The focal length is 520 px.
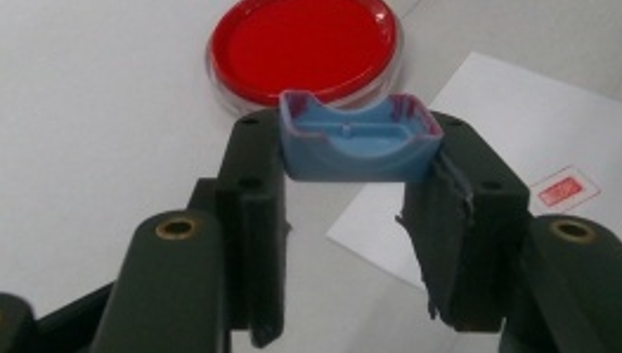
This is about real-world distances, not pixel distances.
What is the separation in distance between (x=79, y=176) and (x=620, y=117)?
20.2cm

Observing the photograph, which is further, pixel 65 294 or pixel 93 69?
pixel 93 69

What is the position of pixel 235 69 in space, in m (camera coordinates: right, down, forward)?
(-0.030, -0.042, 0.204)

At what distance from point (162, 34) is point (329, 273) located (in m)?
0.150

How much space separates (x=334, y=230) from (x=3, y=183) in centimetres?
13.1

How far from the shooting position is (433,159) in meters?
0.078

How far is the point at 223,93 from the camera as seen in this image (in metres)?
0.201

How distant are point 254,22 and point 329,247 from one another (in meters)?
0.108

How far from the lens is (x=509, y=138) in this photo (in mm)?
185

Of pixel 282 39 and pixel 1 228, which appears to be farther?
pixel 282 39

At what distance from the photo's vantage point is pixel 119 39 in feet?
0.809

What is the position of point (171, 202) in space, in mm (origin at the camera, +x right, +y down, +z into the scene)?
(-50, 9, 184)

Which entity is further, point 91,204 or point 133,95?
point 133,95

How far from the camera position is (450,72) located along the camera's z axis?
20.9 centimetres

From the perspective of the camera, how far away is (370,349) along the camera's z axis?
0.472ft

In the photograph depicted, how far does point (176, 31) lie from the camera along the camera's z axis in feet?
0.804

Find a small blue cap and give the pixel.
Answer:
(358, 136)

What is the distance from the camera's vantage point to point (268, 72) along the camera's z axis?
0.201 m

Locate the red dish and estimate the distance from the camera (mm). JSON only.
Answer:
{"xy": [303, 39], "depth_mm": 212}
